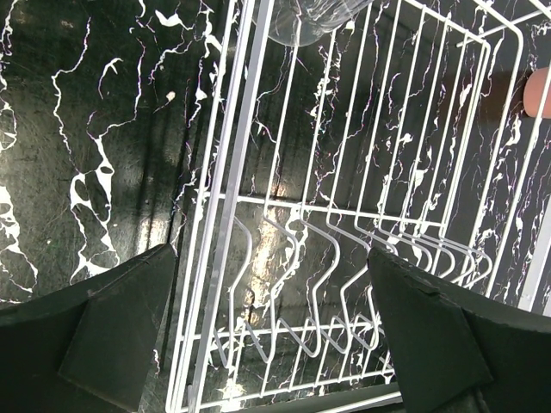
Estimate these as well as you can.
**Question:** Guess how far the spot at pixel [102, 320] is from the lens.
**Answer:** 87 mm

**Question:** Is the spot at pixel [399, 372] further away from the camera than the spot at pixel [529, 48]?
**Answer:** nope

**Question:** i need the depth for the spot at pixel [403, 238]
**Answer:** 367 mm

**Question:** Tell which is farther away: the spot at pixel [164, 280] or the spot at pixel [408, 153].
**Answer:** the spot at pixel [408, 153]

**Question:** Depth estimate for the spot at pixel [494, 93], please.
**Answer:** 401 mm

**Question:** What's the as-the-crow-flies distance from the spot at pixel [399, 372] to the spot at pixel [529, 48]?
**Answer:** 483 mm

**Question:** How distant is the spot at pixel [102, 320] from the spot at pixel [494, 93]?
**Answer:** 471 mm

